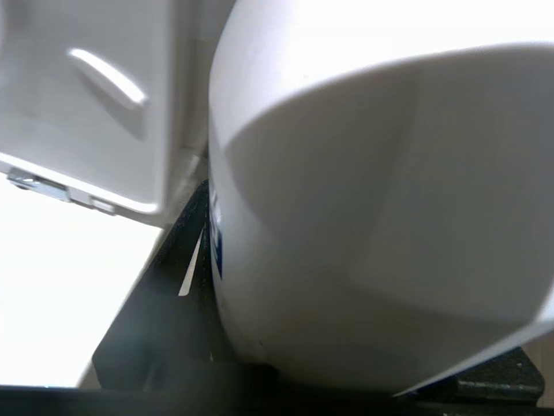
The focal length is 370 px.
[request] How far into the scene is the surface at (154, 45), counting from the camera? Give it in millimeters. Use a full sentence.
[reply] Seen from the camera, the surface at (154, 45) lies at a depth of 176 millimeters.
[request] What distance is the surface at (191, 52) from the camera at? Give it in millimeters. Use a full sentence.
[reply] Along the camera's viewing axis, the surface at (191, 52) is 193 millimeters out.
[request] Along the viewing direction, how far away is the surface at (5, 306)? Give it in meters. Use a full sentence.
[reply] The surface at (5, 306) has a depth from the camera of 0.313 meters.
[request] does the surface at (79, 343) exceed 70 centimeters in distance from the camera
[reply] Nope
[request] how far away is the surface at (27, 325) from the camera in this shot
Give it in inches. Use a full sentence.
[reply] The surface at (27, 325) sits 12.3 inches from the camera.
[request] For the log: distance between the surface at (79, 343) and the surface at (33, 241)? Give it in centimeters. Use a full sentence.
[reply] Measured point to point, the surface at (79, 343) and the surface at (33, 241) are 10.6 centimeters apart.
